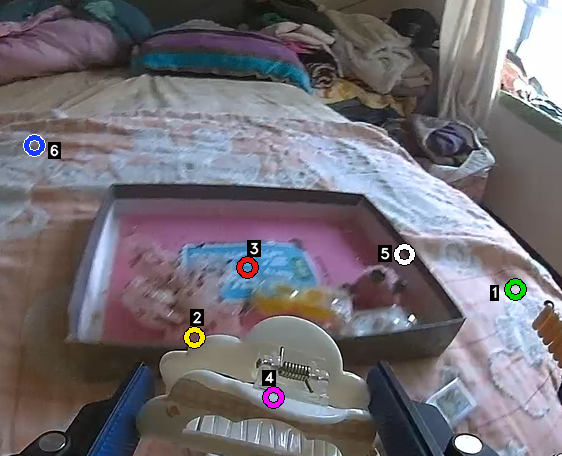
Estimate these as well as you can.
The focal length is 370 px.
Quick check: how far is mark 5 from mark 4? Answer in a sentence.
That's roughly 31.2 cm.
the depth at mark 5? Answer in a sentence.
Its depth is about 37.4 cm.
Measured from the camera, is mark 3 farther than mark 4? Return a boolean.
True
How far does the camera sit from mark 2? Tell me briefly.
Roughly 24.5 cm.
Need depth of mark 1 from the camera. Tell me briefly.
Depth: 42.6 cm.
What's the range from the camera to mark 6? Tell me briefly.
Looks like 49.3 cm.
